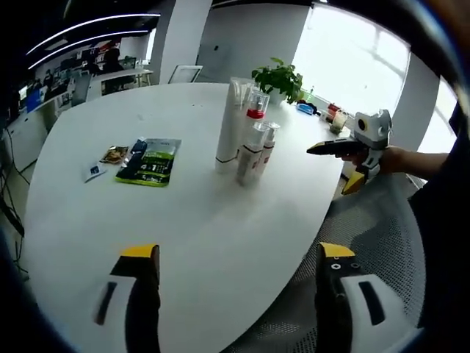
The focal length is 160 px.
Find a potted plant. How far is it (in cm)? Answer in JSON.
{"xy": [277, 81], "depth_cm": 85.2}
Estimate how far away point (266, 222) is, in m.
0.253
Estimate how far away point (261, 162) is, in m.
0.295
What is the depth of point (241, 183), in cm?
30.7
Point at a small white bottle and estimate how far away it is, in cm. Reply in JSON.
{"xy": [252, 148], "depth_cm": 25.2}
